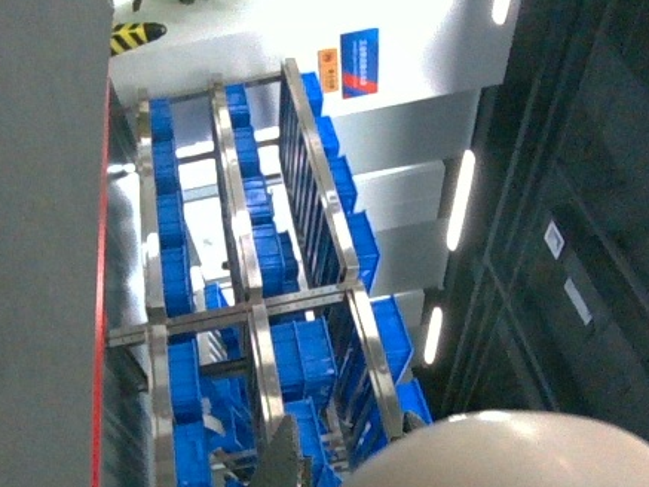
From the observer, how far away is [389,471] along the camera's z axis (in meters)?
0.08

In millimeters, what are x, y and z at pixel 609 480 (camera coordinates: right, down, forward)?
(34, 28, 71)

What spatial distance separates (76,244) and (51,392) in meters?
0.22

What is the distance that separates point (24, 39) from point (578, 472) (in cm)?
76.4

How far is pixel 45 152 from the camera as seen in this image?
667 mm

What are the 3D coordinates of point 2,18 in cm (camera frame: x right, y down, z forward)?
(-33.9, -23.7, 62.9)

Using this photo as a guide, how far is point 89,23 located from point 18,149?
51.4 cm

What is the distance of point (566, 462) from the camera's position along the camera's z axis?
0.07 meters

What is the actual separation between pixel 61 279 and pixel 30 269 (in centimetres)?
7.5

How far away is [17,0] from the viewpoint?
68.6 centimetres

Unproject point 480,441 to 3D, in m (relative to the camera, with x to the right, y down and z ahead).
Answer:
(0.021, 0.026, 0.079)

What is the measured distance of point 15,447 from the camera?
1.431 ft

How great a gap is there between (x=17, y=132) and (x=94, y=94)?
370mm

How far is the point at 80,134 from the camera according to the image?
0.83 metres

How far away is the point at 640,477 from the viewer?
7.1 centimetres

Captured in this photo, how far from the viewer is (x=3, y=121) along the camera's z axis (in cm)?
57.1

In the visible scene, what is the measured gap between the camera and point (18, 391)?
1.526 ft
